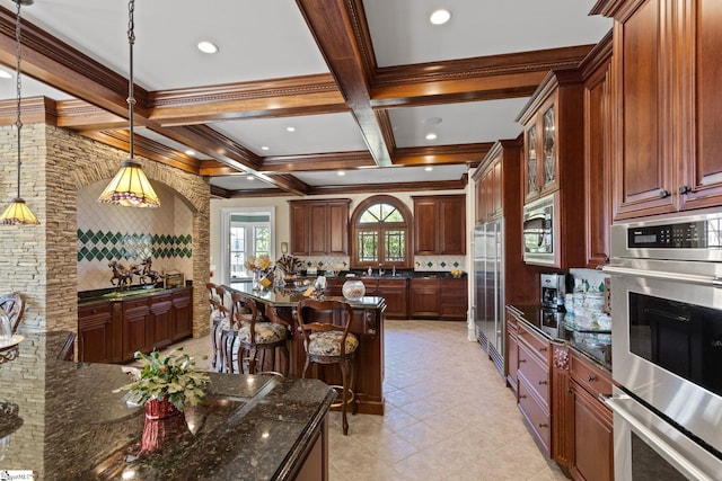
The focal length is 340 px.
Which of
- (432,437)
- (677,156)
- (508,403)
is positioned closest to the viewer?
(677,156)

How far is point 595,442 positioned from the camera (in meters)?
1.83

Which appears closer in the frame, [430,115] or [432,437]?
[432,437]

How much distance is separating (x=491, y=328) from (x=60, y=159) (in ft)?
17.3

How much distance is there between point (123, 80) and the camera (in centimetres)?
298

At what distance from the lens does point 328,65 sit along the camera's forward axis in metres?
2.38

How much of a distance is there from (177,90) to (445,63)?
245 cm

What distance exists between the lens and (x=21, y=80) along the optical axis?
2.94 meters

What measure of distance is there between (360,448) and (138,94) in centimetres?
368

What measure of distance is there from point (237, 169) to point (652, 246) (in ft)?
17.6

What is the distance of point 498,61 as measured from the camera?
265 cm

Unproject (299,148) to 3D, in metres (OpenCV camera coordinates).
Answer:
(-0.91, -1.37, 5.04)

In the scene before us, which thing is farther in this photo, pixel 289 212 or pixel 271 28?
pixel 289 212

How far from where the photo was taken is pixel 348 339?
9.68 ft

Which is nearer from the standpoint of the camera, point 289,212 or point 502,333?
point 502,333

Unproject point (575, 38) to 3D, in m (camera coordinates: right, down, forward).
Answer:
(1.52, -1.43, 2.41)

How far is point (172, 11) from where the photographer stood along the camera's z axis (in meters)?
2.09

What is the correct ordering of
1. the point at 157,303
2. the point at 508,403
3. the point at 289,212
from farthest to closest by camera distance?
the point at 289,212, the point at 157,303, the point at 508,403

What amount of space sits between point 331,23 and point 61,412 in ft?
7.21

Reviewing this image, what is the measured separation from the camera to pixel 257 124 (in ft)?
13.2

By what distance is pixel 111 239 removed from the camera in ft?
16.2

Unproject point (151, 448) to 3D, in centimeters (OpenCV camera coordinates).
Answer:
(-63, 62, 102)

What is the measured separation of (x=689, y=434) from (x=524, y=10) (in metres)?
2.28
